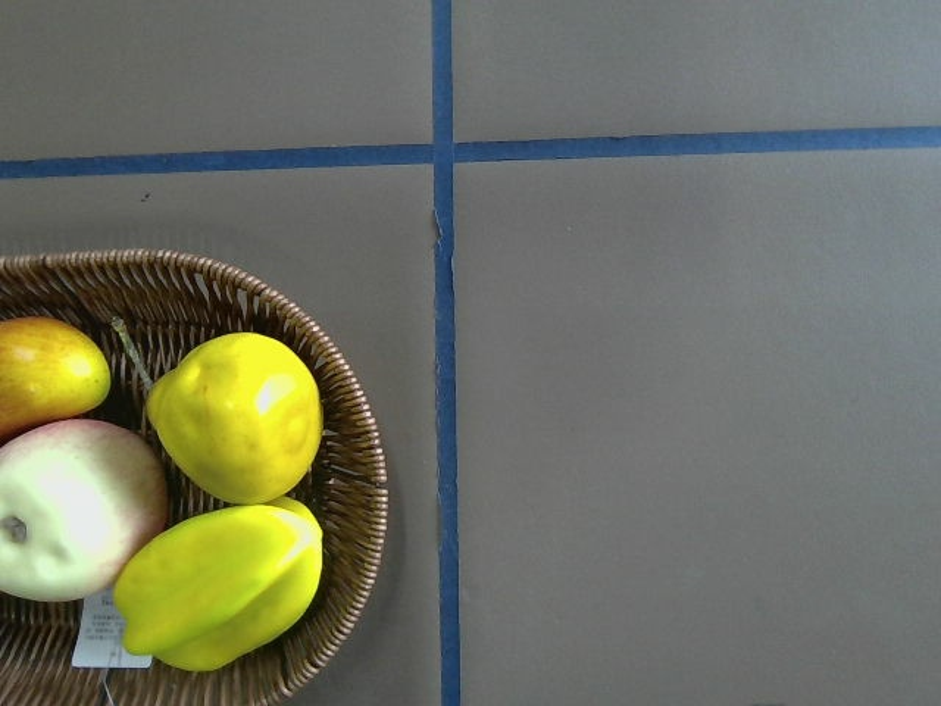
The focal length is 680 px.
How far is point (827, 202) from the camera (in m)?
0.335
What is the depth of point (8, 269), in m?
0.317
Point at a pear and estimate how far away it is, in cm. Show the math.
Location: (237, 416)
Edge pixels: (188, 355), (299, 481)
Size in pixels = sqrt((299 - 188)^2 + (481 - 355)^2) = 168 px
Actual size ≈ 7.3 cm
Depth = focal length * actual size / size in pixels = 680 * 7.3 / 168 = 29.5 cm
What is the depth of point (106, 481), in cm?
30.4
